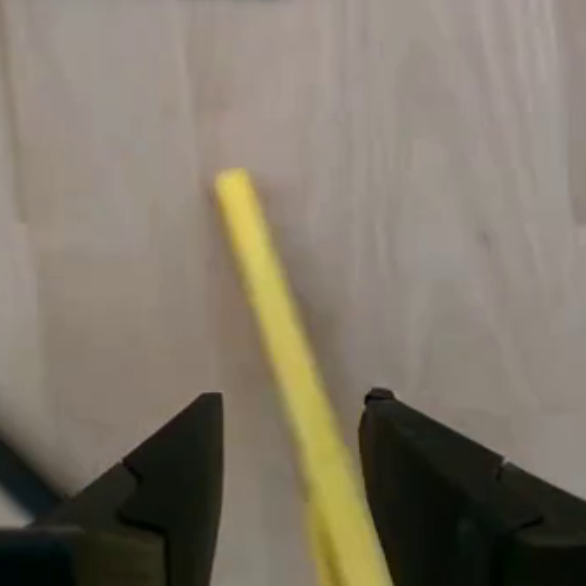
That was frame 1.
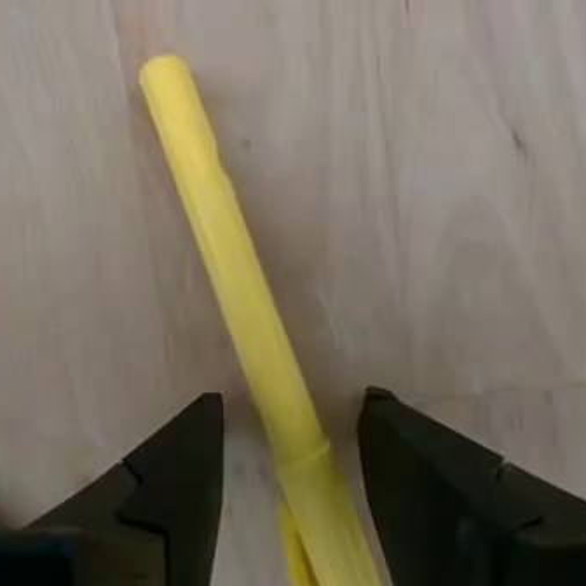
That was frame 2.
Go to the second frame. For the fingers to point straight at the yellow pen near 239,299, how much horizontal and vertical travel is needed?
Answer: 0.9 centimeters left and 2.4 centimeters up
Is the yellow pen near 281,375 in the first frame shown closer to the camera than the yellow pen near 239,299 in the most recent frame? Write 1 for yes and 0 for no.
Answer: 0
